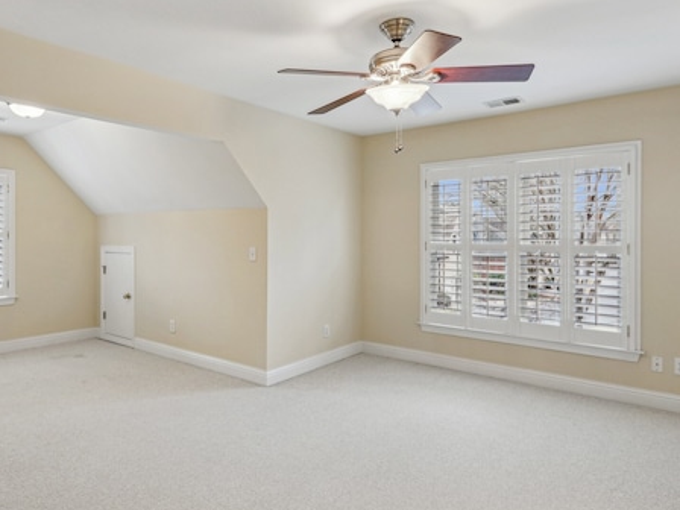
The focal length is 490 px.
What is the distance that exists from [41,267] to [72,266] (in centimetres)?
37

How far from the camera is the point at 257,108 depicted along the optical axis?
165 inches

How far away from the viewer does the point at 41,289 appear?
5534 millimetres

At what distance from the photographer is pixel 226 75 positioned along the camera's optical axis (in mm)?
3387

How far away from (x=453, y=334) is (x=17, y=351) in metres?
4.77

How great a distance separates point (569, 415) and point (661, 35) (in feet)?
8.43

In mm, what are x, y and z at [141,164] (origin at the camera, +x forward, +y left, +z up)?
(4662, 1954, 886)

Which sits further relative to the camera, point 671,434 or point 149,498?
point 671,434

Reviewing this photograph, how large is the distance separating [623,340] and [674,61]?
6.75 ft

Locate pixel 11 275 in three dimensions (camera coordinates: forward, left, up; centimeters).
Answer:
(524, 373, -23)

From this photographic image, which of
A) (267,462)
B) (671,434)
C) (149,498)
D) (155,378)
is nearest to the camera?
(149,498)

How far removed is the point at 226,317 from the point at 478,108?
9.78 feet

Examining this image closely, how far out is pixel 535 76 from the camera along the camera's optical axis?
356 centimetres

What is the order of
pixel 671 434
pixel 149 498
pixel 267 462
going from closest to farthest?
pixel 149 498
pixel 267 462
pixel 671 434

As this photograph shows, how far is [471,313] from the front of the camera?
189 inches

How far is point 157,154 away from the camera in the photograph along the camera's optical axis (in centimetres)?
440

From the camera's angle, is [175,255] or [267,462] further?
[175,255]

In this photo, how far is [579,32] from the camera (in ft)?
9.31

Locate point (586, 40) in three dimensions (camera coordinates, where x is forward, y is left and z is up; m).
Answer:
(2.95, -1.41, 1.24)

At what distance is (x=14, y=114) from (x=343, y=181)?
3255mm

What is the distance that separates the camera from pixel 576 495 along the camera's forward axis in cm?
258

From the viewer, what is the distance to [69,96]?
2.88m

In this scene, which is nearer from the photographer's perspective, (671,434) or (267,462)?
(267,462)
